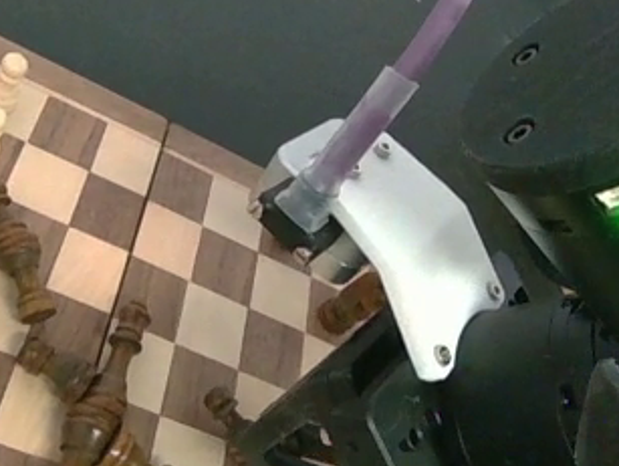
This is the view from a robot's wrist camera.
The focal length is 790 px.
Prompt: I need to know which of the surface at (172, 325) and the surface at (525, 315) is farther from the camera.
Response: My answer is the surface at (172, 325).

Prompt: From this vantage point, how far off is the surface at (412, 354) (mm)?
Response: I'd estimate 222 millimetres.

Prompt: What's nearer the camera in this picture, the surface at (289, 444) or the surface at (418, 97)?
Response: Closer: the surface at (289, 444)

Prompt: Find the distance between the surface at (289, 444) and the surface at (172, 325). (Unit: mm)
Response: I get 67 millimetres.

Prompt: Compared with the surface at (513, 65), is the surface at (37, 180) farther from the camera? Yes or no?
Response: yes

